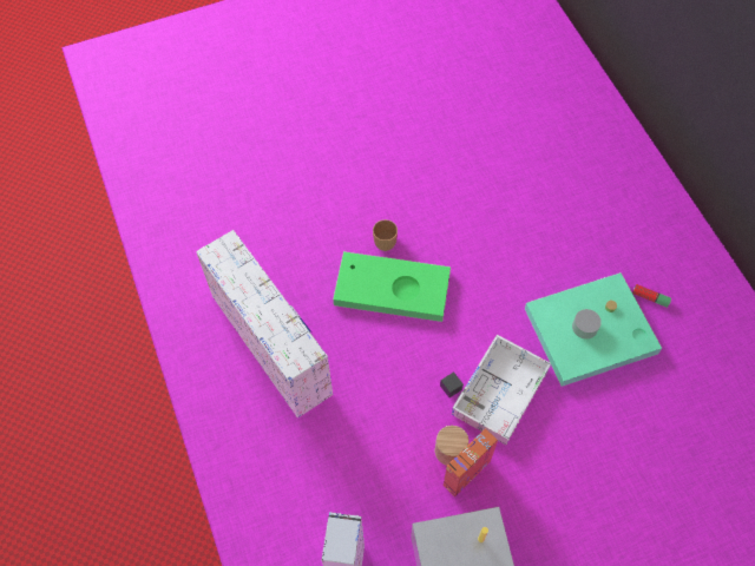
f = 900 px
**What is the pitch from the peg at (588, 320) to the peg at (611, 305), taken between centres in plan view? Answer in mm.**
About 47 millimetres

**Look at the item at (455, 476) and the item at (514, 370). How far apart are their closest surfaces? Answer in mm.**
About 23 millimetres

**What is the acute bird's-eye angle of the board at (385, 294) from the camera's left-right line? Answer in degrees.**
About 10°

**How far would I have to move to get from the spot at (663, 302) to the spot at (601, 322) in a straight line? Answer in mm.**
About 107 millimetres

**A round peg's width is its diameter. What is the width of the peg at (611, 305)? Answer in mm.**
About 14 millimetres

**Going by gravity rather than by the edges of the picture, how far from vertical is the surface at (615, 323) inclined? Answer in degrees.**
About 90°

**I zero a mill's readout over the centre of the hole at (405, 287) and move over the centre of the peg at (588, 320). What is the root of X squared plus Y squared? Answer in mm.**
About 244 millimetres

